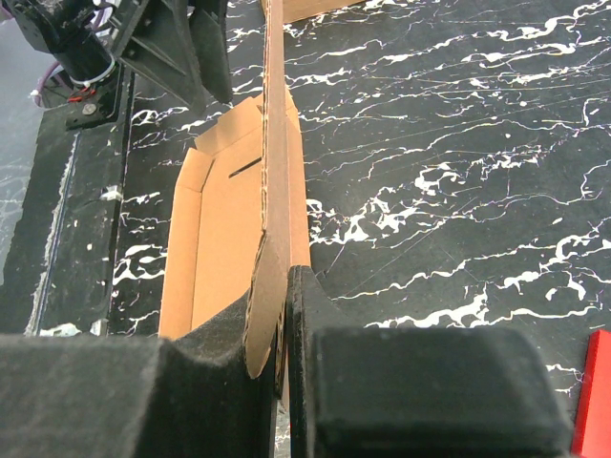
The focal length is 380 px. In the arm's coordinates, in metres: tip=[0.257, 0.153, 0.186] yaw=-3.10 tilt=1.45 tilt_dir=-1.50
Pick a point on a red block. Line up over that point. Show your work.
Red block: pixel (590, 441)
Spot straight below the gripper: (326, 369)
Offset right in the image ≈ 0.043 m
Offset up in the image ≈ -0.064 m
Image right, in the arm's axes = (cos(yaw), sin(yaw)) = (cos(-3.10), sin(-3.10)) = (-0.999, -0.042)
Image up, in the arm's axes = (-sin(yaw), cos(yaw)) = (0.042, -0.999)
Move = offset right * image right + offset up * image up = 0.043 * (-0.999, -0.042) + (-0.064) * (0.042, -0.999) = (-0.046, 0.062) m
Goal = tip + move = (0.257, 0.153) + (-0.046, 0.062) = (0.211, 0.215) m
Distance to move = sqrt((-0.046)^2 + 0.062^2) = 0.077 m
Lined up already (within 0.02 m)? 0.077 >= 0.02, so no
